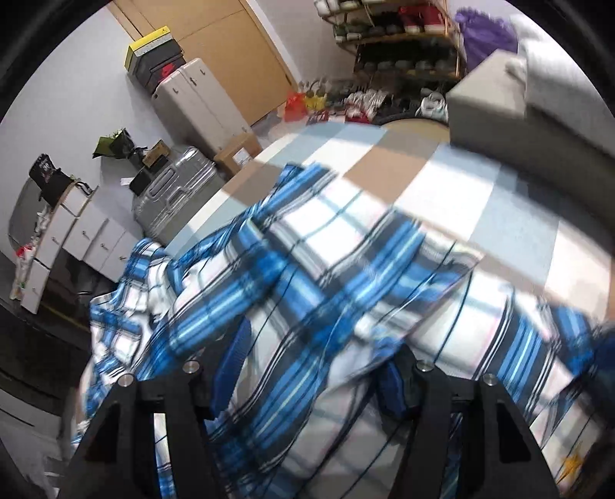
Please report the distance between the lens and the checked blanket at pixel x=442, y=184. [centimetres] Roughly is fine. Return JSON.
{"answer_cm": 17}
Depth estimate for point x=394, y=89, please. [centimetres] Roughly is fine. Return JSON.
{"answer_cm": 99}
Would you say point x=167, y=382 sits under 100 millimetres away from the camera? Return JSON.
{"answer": true}
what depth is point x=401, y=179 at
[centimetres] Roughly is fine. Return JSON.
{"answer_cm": 20}
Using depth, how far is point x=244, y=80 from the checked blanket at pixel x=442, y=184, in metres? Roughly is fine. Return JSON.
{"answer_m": 1.99}
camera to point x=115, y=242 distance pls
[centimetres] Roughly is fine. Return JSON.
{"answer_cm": 106}
